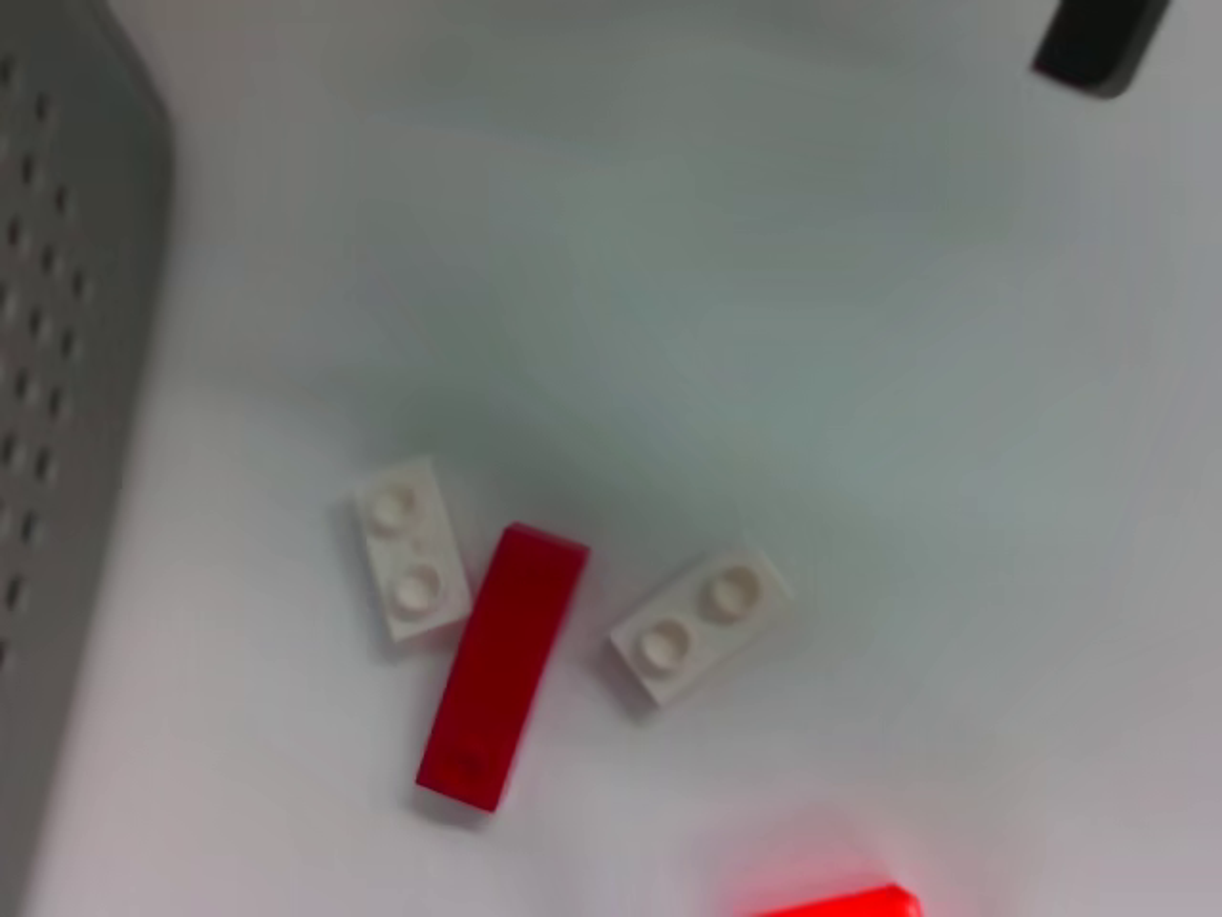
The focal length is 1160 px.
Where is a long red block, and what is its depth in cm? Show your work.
Location: (501, 667)
Edge pixels: (452, 801), (547, 533)
Span in pixels = √((547 - 452)² + (801 - 533)²) = 284 px
Physical span ≈ 4.9 cm
Depth = focal length × physical span / span in pixels = 1160 × 4.9 / 284 = 20.0 cm
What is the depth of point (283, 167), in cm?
24.0
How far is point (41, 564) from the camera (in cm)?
18.8
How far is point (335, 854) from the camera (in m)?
0.21
